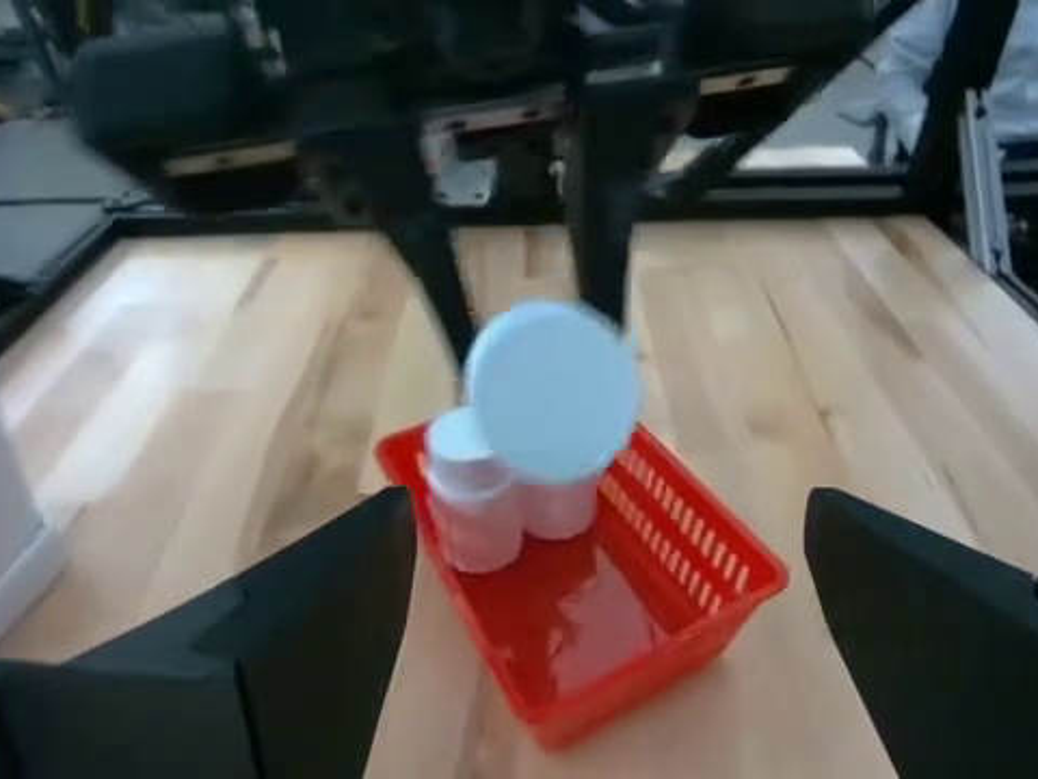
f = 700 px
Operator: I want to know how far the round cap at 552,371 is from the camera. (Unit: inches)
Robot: 5.7 in or so.
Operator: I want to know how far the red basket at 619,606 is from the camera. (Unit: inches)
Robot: 12.6 in or so.
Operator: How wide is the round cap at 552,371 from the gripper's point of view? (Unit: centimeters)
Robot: It's about 3.5 cm across.
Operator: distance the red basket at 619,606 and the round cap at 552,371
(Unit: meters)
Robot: Best guess: 0.205 m.
